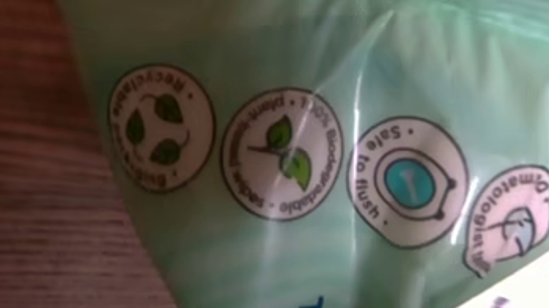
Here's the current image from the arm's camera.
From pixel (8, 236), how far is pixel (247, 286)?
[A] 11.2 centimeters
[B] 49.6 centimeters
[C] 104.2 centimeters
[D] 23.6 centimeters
[A]
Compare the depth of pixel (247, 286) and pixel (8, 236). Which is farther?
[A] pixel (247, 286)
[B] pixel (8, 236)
[B]
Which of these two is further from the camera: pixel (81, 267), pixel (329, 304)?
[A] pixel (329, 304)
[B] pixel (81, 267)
[B]
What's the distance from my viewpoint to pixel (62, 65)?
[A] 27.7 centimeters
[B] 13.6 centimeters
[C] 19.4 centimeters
[B]
